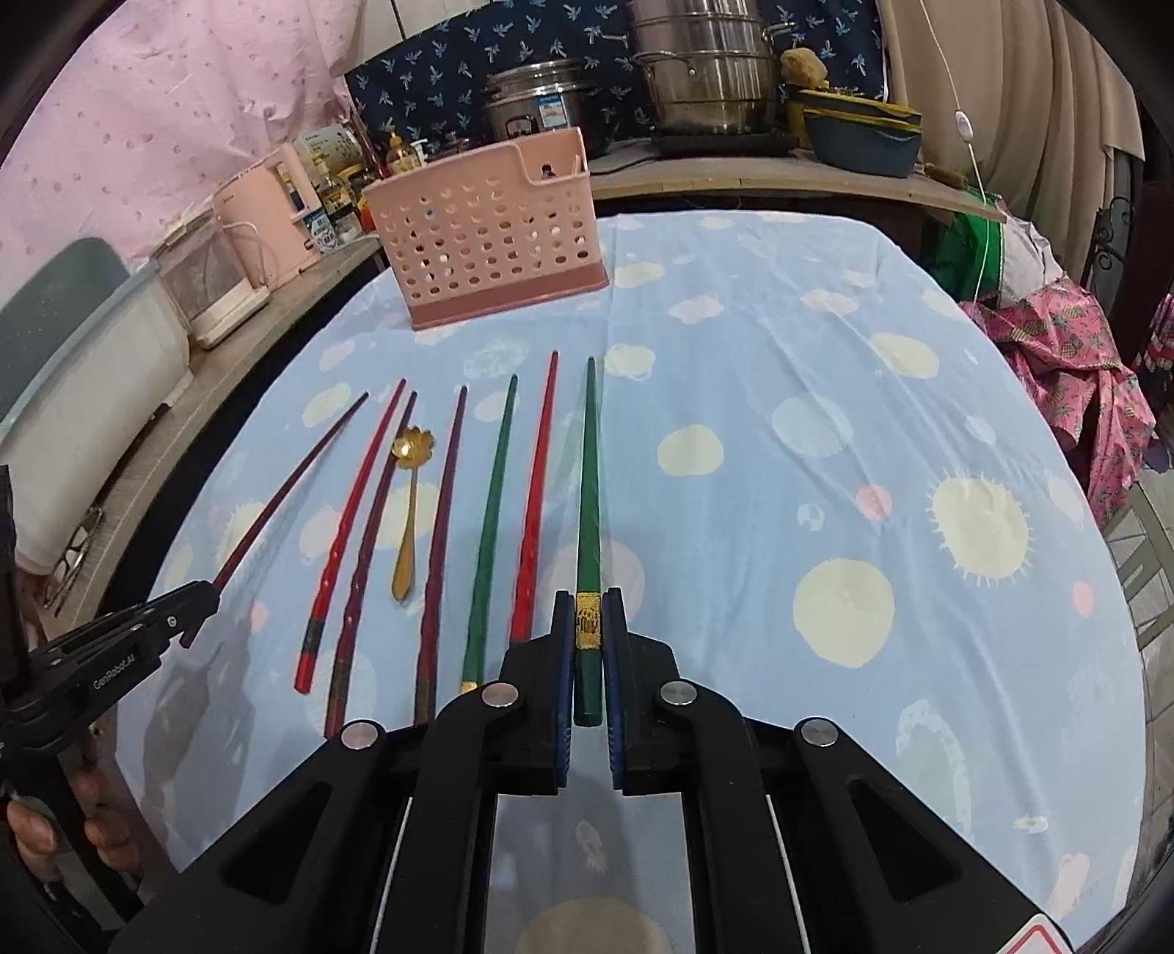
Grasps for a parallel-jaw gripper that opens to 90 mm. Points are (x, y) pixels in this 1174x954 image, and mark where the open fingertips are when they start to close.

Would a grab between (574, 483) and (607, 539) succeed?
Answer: No

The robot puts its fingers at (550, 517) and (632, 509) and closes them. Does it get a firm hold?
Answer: Yes

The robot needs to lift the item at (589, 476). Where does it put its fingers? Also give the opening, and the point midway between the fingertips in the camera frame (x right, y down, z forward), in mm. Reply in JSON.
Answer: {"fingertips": [[549, 512], [631, 506]], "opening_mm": 38, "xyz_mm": [0, 8, 208]}

